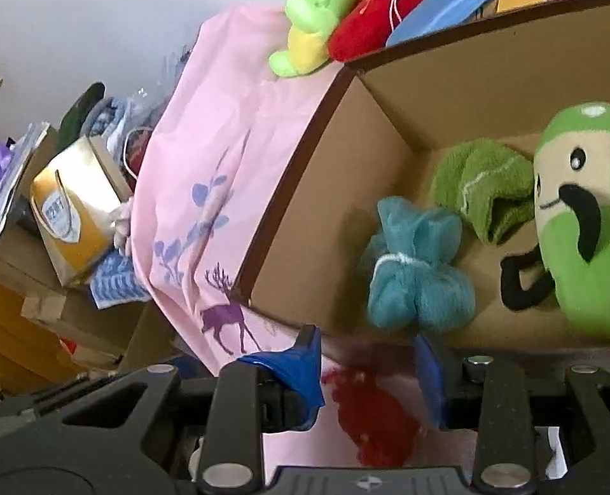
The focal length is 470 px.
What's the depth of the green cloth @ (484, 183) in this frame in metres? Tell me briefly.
Maybe 0.284 metres.

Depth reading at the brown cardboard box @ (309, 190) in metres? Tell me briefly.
About 0.316 metres from the camera.

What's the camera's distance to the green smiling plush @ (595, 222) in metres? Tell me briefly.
0.177 metres.

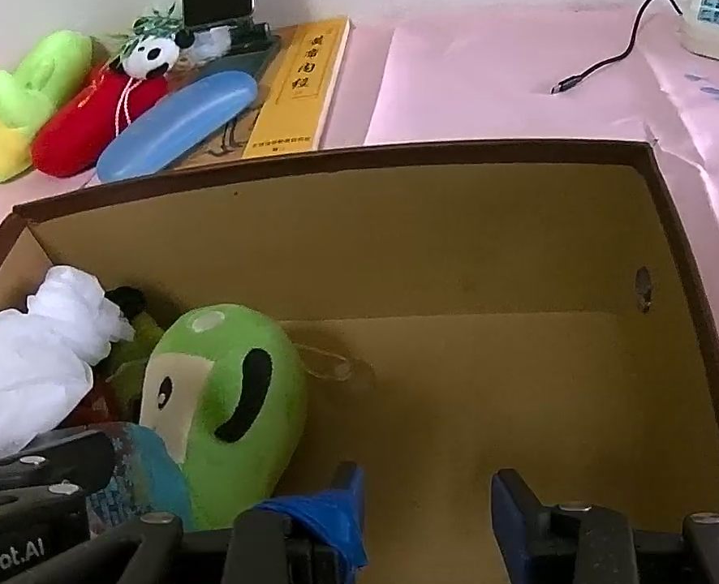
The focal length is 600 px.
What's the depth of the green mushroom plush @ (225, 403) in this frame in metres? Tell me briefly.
Maybe 0.228 metres.

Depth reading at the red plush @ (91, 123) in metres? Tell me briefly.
About 0.506 metres from the camera.

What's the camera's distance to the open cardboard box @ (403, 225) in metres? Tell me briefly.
0.275 metres.

